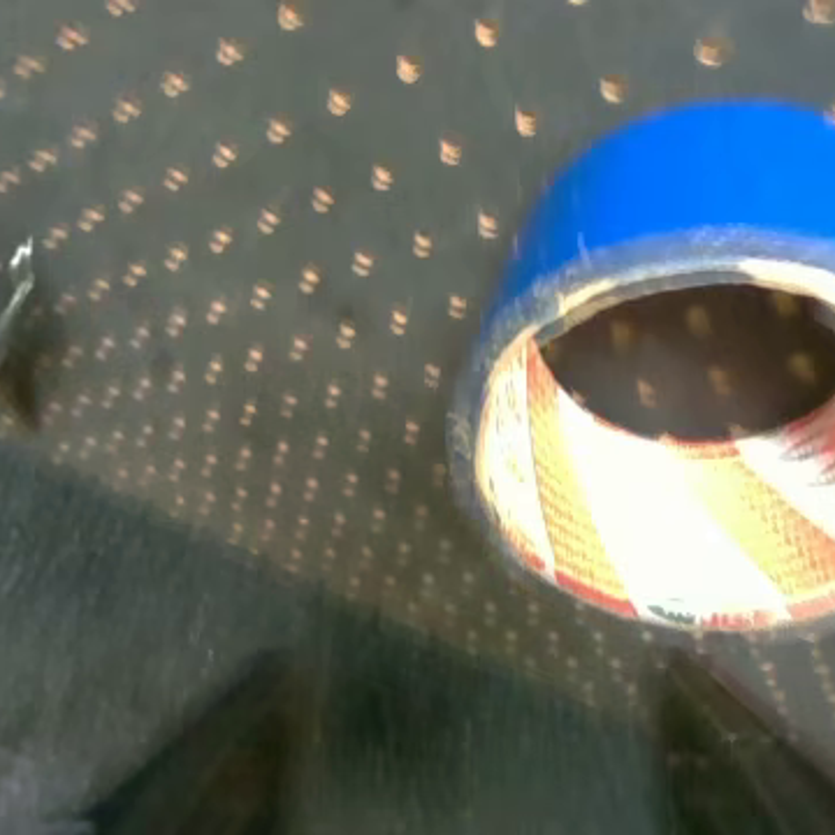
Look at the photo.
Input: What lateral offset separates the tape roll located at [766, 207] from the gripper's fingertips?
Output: About 42 millimetres to the right.
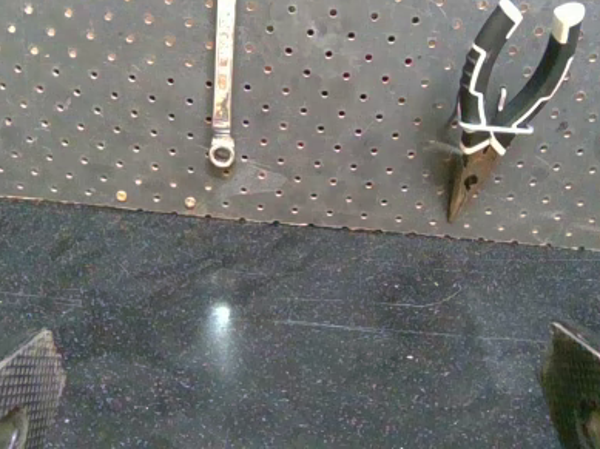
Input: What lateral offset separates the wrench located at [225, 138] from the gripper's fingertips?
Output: About 60 millimetres to the left.
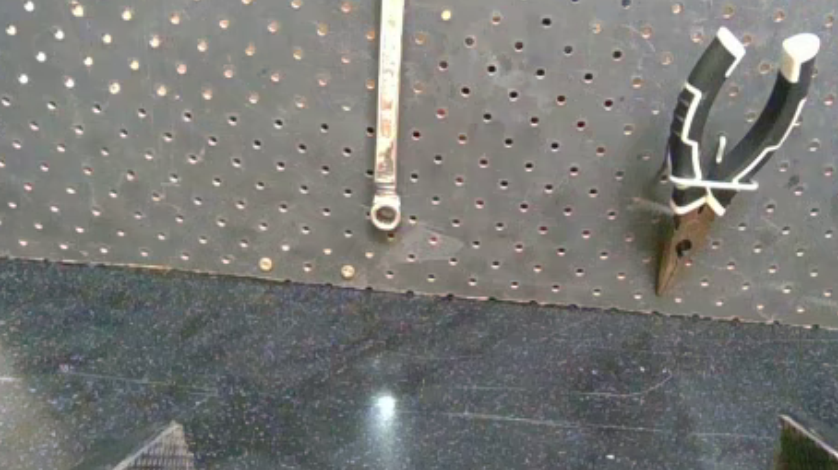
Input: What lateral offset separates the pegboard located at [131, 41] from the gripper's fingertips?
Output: About 199 millimetres to the left.
